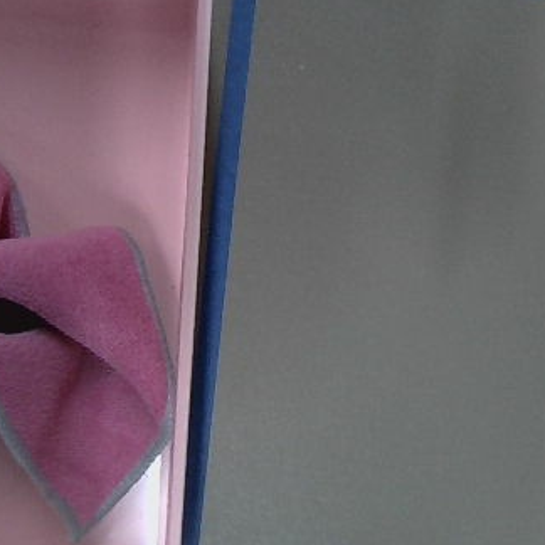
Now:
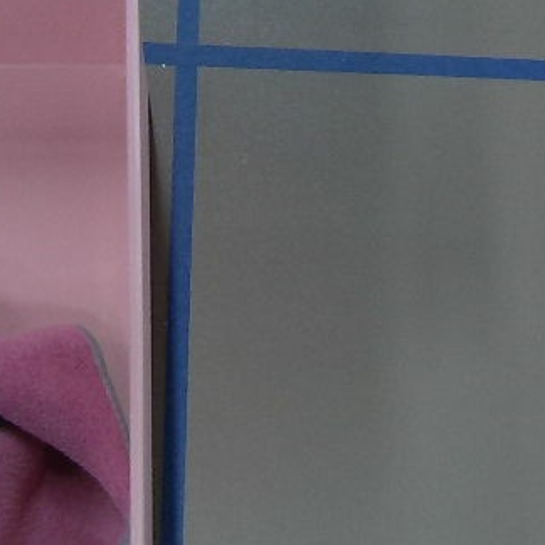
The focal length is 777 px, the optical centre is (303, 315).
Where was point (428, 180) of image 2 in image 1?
[493, 105]
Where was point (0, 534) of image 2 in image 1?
[39, 432]
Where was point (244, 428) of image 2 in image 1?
[280, 344]
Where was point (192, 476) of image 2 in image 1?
[225, 387]
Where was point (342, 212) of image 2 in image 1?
[400, 132]
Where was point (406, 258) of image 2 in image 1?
[460, 185]
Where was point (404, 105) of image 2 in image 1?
[478, 19]
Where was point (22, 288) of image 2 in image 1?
[65, 184]
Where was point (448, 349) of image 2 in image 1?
[492, 283]
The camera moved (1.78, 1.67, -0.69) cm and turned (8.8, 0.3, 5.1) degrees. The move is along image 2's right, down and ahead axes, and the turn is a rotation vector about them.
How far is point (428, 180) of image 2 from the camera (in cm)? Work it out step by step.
Match in image 1: (493, 105)
Lens distortion: small
With the camera's turn undone = (493, 105) rotated by (-8.8, -0.3, -5.1) degrees = (469, 214)
Disparity in x = 469 − 428 = 41 px
Pixels from centre = 469 − 303 = 166 px
Depth = (focal length × move right − pixels from centre × move ahead) / disparity = (777 × 1.78 − 166 × (-0.69)) / 41 = (1383.06 − (-114.54)) / 41 = 1497.6 / 41 = 36.5 cm
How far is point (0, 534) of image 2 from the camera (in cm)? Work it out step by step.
Match in image 1: (39, 432)
Lens distortion: small
With the camera's turn undone = (39, 432) rotated by (-8.8, -0.3, -5.1) degrees = (42, 583)
Disparity in y = 583 − 534 = 49 px
Pixels from centre = 583 − 315 = 268 px
Depth = (focal length × move down − pixels from centre × move ahead) / disparity = (777 × 1.67 − 268 × (-0.69)) / 49 = (1297.59 − (-184.92)) / 49 = 1482.51 / 49 = 30.3 cm
